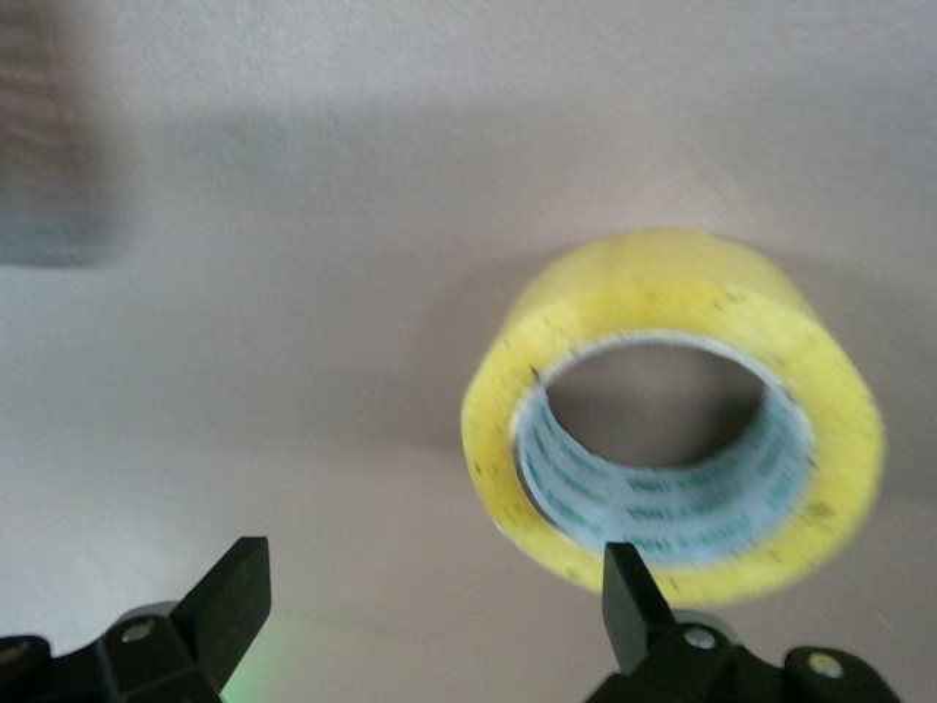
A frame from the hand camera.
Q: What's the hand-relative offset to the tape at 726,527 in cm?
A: 8.5 to the right / 1.2 up / 0.4 forward
